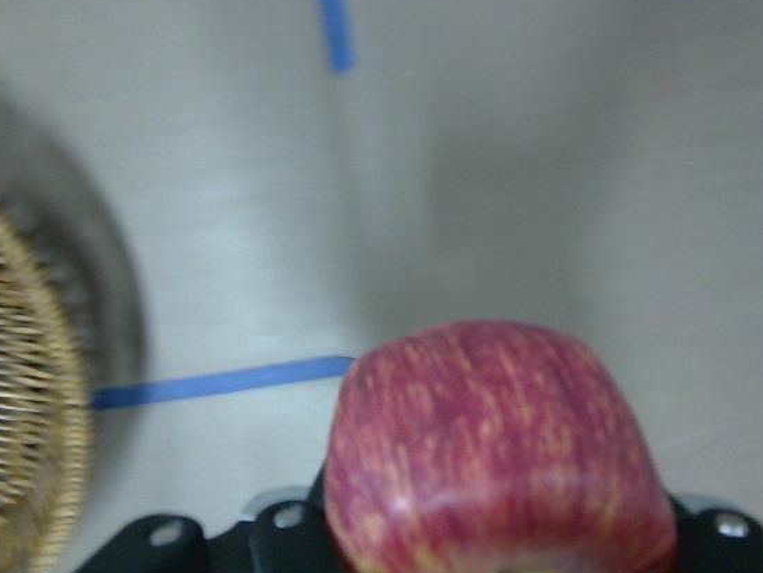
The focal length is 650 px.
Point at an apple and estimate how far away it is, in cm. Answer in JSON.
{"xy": [490, 458], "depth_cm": 10.0}
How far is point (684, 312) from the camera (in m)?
0.265
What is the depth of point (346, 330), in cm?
27.4
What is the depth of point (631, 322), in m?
0.267
